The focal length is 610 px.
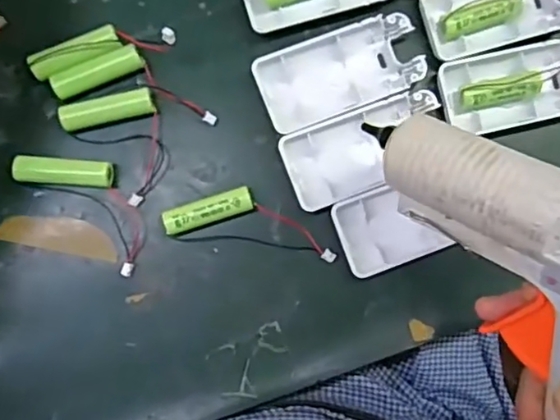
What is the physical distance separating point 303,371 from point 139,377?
3.63 inches

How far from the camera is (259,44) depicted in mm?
361

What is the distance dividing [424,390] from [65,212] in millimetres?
273

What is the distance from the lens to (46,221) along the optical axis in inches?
14.31

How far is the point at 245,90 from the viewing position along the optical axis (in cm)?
36.0

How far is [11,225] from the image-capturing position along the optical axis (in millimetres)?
364

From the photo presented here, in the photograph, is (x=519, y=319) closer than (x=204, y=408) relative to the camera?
Yes

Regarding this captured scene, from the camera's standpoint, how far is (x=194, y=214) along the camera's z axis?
1.142 feet

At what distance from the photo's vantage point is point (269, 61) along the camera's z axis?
1.160ft

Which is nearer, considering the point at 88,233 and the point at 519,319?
the point at 519,319

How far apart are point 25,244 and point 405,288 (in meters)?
0.216

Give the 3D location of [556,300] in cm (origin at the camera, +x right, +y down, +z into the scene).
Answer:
(12.1, 4.0, 25.2)

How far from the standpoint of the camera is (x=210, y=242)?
1.185 ft

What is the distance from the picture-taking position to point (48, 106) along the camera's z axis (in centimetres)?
36.5

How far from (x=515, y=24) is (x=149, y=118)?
223mm

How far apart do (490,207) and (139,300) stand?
0.207 meters

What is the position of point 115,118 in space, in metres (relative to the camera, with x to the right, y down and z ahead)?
(-0.089, -0.051, 0.358)

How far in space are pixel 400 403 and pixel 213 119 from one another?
225mm

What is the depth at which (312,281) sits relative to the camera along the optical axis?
1.166ft

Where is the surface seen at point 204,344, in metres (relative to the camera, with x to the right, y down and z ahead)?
(-0.041, 0.077, 0.357)
